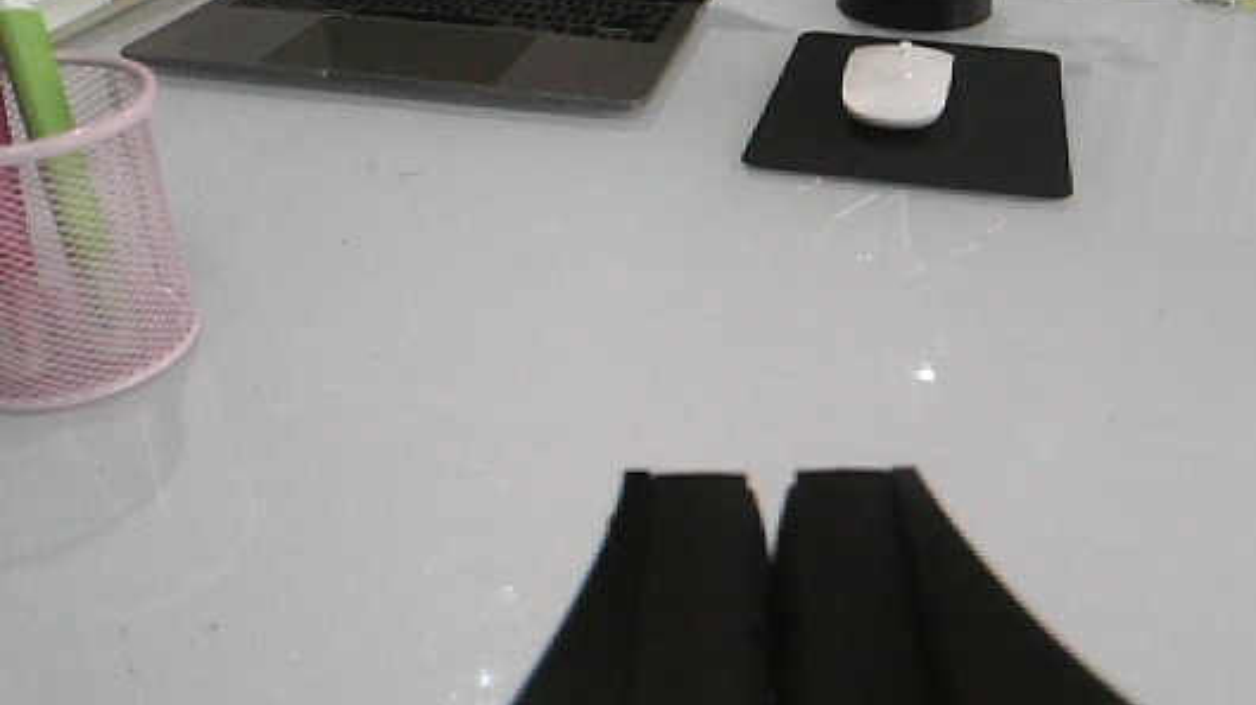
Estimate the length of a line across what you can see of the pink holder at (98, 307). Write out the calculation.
Physical size ≈ 12.2 cm
Edges: (99, 58), (99, 397)
Size in the image = 397 − 58 = 339 px
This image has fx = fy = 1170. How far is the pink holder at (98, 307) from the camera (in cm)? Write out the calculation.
Distance = focal length × physical size ÷ size in the image = 1170 × 12.2 ÷ 339 = 42.1 cm
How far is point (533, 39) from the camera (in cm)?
70.6
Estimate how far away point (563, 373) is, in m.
0.429
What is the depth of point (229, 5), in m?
0.736
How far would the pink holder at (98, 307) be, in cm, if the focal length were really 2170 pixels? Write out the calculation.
Distance = focal length × physical size ÷ size in the image = 2170 × 12.2 ÷ 339 = 78.1 cm
